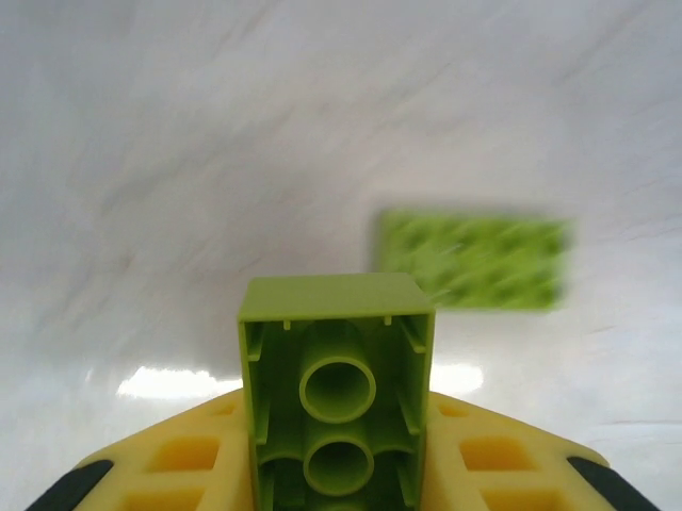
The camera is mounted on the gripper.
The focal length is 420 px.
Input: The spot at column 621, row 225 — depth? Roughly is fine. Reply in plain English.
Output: Roughly 152 mm from the viewpoint.
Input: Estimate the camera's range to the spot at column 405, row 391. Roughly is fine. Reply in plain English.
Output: 77 mm or so.
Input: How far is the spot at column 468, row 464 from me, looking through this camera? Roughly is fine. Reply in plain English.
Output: I'd estimate 65 mm.
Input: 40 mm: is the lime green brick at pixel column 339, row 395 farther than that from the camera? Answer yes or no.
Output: yes
